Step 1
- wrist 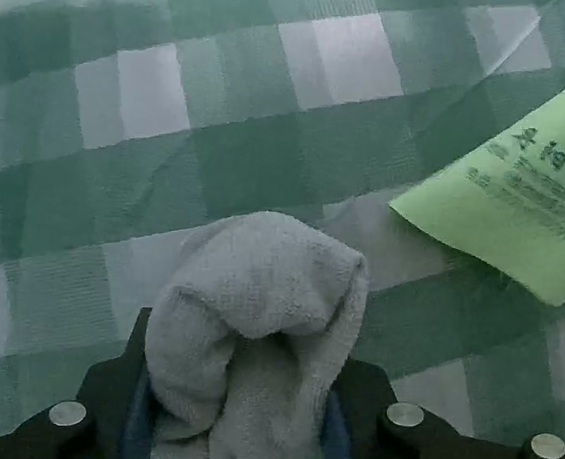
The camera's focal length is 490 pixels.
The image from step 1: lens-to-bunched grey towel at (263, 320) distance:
0.087 m
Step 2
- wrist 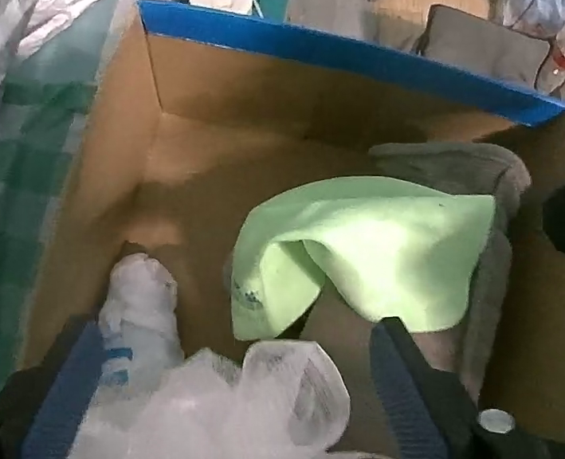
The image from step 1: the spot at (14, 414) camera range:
0.132 m
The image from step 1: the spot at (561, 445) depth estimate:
0.069 m
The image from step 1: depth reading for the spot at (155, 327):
0.087 m
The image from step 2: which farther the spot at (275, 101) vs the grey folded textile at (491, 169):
the spot at (275, 101)
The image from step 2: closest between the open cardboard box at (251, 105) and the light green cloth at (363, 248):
the light green cloth
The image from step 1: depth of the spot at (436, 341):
0.148 m
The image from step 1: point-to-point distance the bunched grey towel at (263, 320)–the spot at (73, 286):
0.077 m
